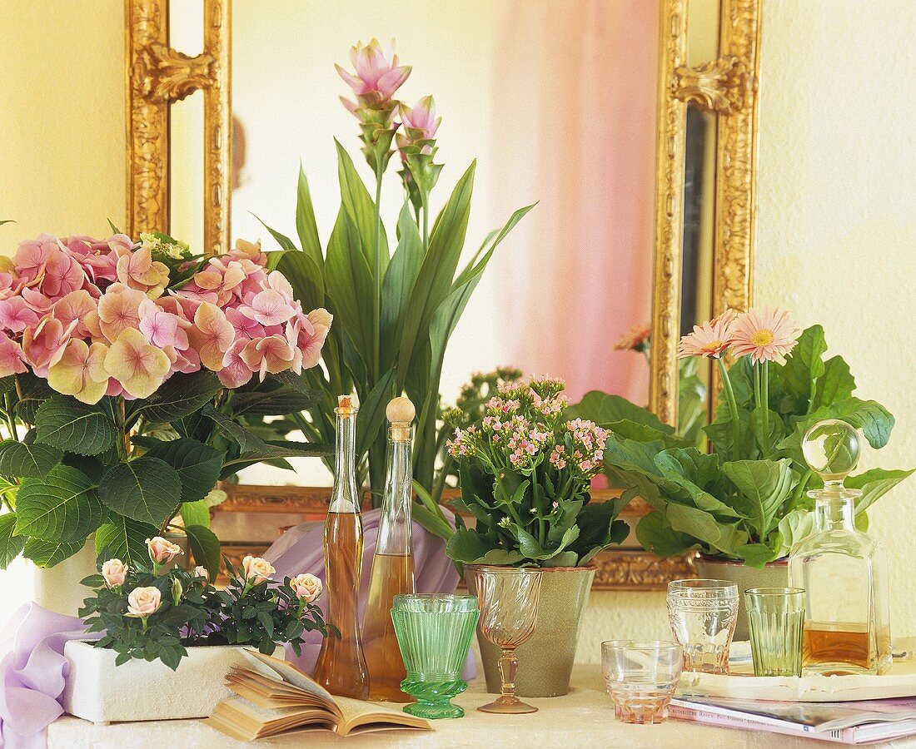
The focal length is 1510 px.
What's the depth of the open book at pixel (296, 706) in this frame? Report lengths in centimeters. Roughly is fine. 126
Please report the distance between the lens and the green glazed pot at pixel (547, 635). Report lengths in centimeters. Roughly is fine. 144
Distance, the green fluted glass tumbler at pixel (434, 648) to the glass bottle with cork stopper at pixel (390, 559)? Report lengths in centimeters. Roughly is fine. 13
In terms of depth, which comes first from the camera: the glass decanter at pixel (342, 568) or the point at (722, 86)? glass decanter at pixel (342, 568)
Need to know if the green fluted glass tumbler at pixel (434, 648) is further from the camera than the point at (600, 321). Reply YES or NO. NO.
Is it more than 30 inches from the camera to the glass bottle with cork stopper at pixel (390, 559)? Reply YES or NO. YES.
